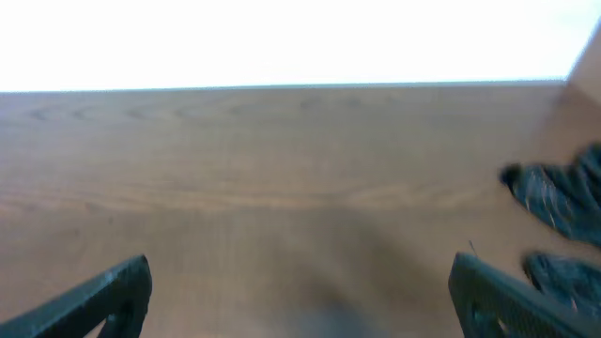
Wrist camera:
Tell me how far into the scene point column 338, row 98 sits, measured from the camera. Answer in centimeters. About 60 centimeters from the camera.
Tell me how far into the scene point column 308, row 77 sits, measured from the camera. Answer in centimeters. About 63 centimeters from the camera.
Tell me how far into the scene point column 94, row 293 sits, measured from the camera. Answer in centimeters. About 7 centimeters from the camera.
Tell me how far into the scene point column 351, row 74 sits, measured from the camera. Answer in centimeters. About 62 centimeters from the camera.
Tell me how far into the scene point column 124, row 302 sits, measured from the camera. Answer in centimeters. About 8 centimeters from the camera.
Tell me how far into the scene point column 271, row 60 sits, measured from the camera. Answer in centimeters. About 60 centimeters from the camera.
